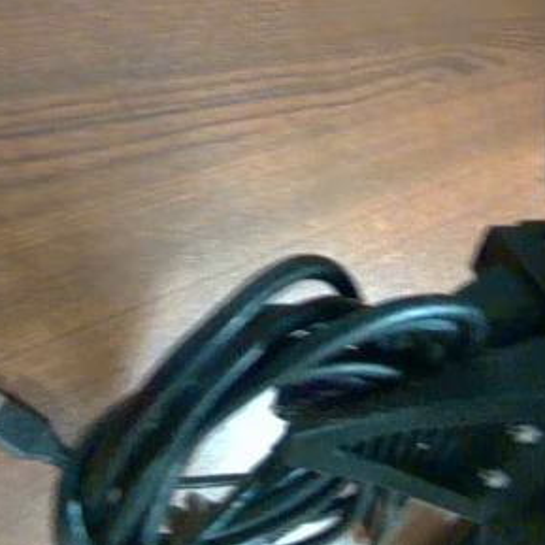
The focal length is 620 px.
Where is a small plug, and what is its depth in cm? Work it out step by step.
Pixel: (14, 425)
Opposite edges: (8, 449), (35, 411)
Span in the image = √((35 − 8)² + (449 − 411)²) = 47 px
Physical span ≈ 1.9 cm
Distance from the camera = focal length × physical span / span in the image = 620 × 1.9 / 47 = 25.1 cm
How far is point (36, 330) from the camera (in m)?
0.28
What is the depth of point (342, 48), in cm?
39.1
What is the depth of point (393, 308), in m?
0.15
